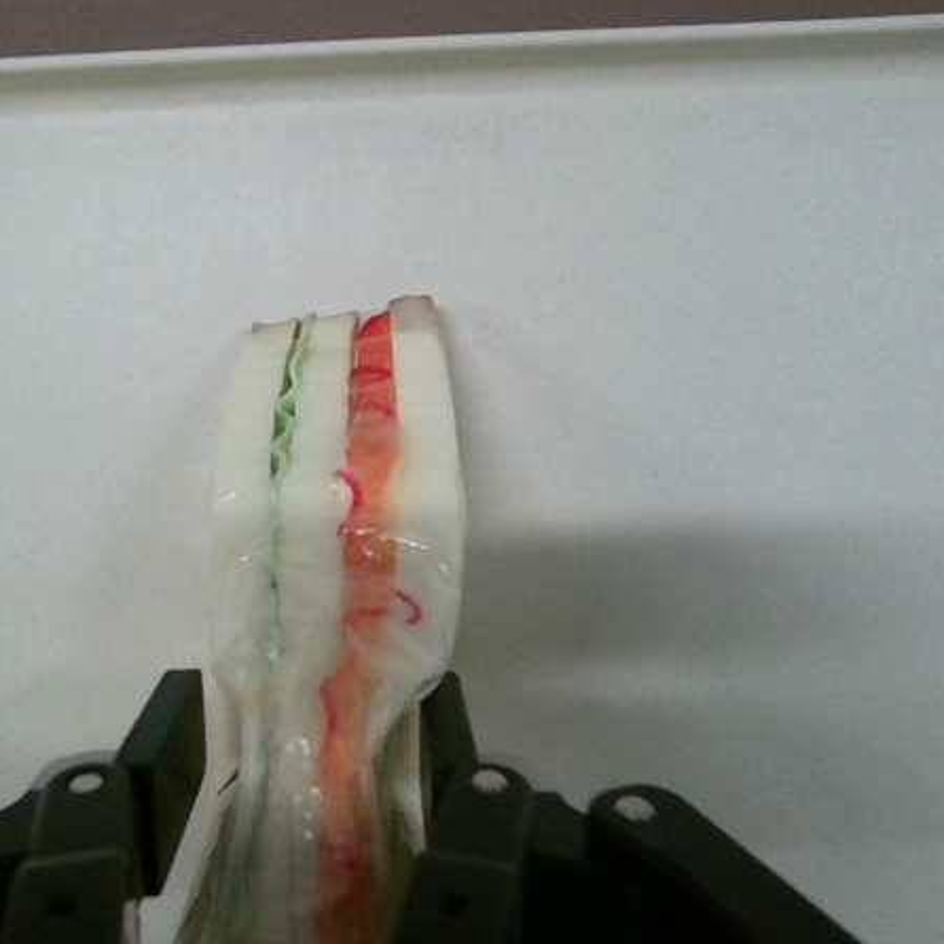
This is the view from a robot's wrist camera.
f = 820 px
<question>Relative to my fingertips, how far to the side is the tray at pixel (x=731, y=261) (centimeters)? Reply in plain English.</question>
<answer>Laterally, the tray at pixel (x=731, y=261) lies away from the gripper tips by 10 cm to the right.</answer>
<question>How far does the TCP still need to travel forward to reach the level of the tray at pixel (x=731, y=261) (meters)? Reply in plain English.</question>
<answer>Only counting the approach direction, the tray at pixel (x=731, y=261) is forward of the fingertip plane by 0.06 m.</answer>
